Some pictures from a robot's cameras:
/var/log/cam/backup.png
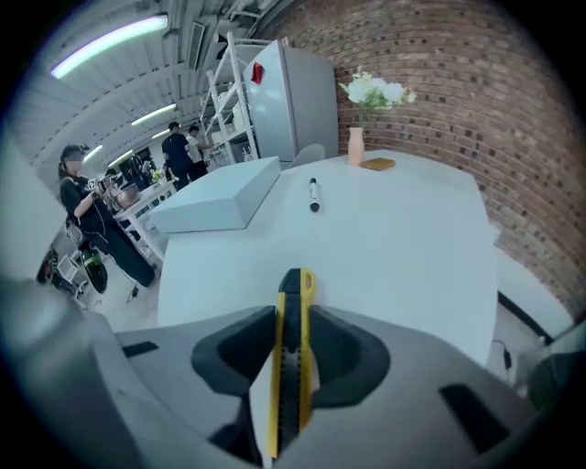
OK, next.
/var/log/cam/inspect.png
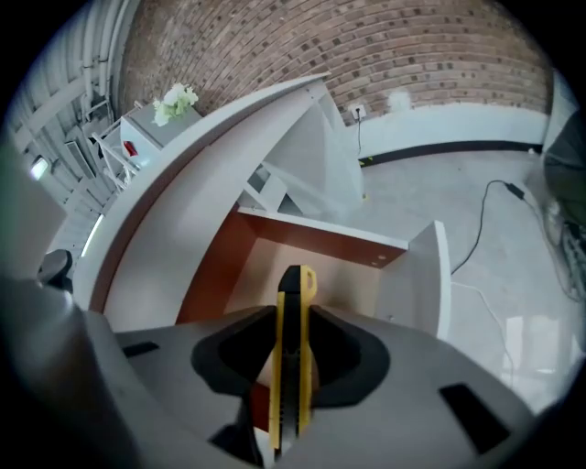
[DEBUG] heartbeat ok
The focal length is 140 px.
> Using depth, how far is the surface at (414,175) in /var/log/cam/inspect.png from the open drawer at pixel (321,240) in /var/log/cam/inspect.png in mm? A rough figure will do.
1014 millimetres
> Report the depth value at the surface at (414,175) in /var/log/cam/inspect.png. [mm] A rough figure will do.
714 millimetres
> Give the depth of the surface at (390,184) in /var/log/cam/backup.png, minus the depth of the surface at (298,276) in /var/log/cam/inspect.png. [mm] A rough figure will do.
190 millimetres
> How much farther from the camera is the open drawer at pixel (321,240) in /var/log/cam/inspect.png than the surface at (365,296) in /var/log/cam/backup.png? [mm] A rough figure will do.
99 millimetres
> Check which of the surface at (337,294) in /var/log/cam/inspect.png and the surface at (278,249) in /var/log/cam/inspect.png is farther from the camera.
the surface at (278,249) in /var/log/cam/inspect.png
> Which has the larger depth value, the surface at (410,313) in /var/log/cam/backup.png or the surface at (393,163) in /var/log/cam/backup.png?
the surface at (393,163) in /var/log/cam/backup.png
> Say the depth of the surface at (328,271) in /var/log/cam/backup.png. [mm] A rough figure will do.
140 millimetres
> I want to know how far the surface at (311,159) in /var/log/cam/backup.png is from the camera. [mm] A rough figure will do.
787 millimetres
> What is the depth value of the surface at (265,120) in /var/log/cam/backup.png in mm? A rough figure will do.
882 millimetres
